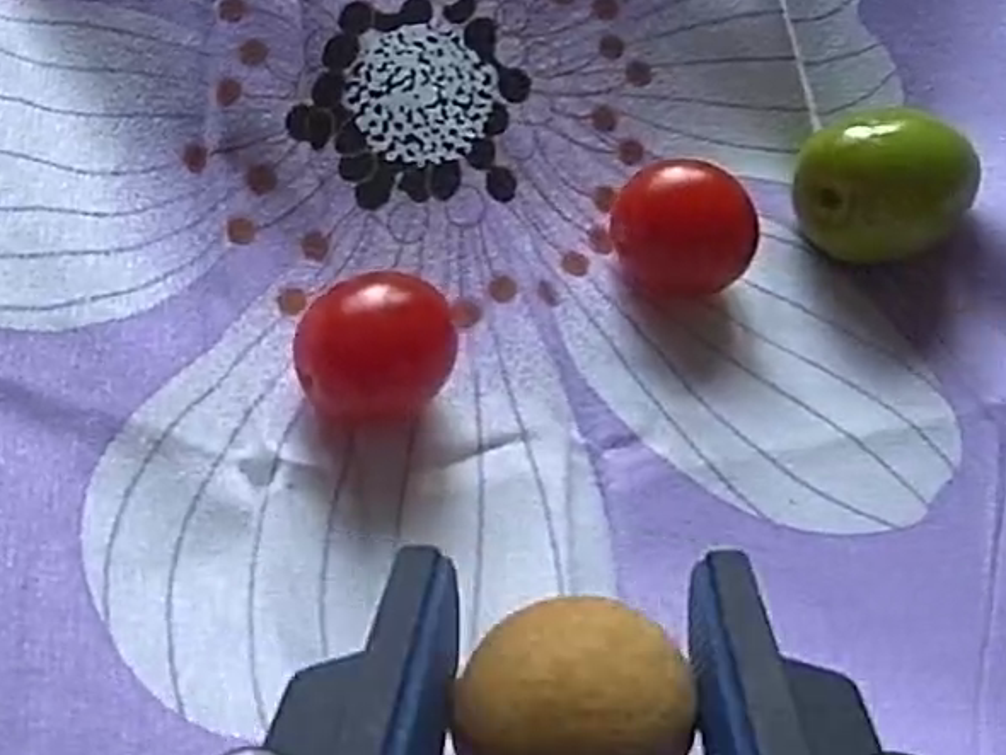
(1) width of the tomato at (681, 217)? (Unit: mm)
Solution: 29 mm
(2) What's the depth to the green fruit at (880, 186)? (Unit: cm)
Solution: It's roughly 20.6 cm from the lens.
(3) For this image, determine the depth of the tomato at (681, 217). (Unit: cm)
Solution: 19.5 cm.
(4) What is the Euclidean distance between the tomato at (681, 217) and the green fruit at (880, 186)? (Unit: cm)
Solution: Roughly 4.4 cm in a straight line.
